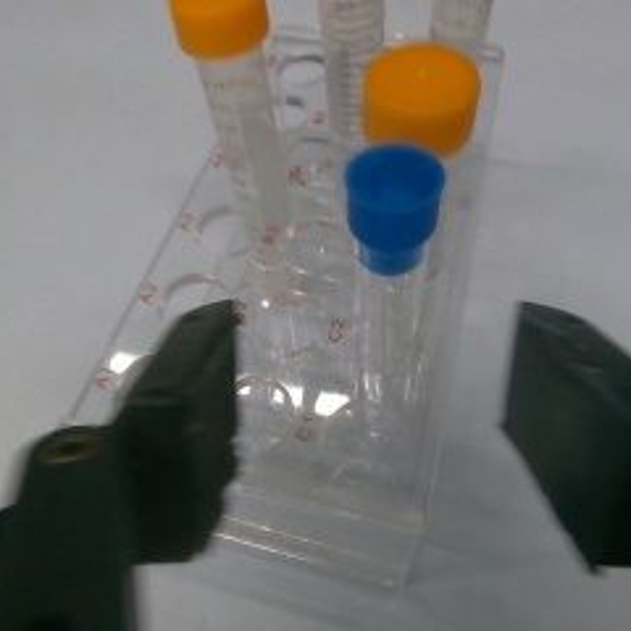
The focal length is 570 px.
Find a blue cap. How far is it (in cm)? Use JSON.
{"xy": [393, 174], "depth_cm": 9.3}
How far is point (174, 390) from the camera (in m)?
0.07
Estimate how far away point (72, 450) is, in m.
0.07
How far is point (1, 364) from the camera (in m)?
0.21
